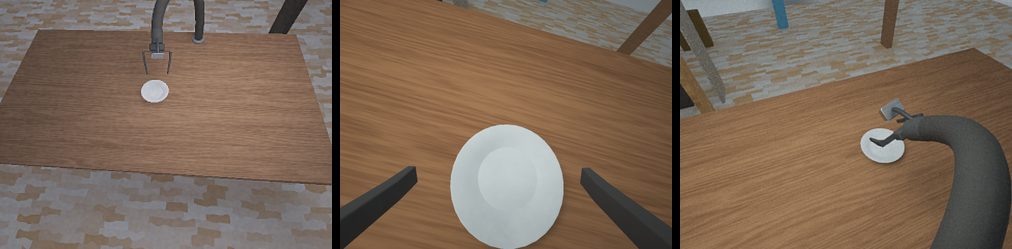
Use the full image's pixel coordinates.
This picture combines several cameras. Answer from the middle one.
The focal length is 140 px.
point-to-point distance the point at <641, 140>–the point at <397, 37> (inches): 24
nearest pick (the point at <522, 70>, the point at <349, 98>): point at <349, 98>
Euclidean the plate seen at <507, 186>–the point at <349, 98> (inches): 12
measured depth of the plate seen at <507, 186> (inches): 9
